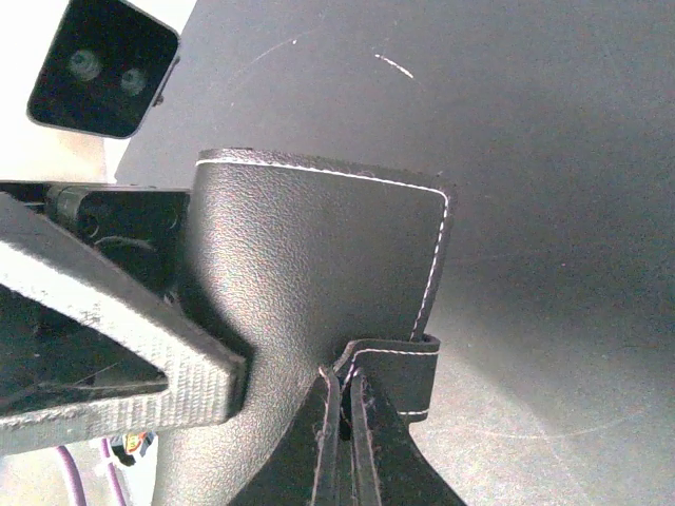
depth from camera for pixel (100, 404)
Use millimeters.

It's roughly 95 millimeters from the lens.

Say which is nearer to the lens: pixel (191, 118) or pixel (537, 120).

Closer: pixel (537, 120)

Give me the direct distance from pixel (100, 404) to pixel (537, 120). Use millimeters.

Estimated: 230 millimeters.

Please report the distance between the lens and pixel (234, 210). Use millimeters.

It's about 99 millimeters away.

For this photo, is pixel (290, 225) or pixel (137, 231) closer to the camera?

Pixel (290, 225) sits closer.

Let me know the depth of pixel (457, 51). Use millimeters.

Around 255 millimeters.

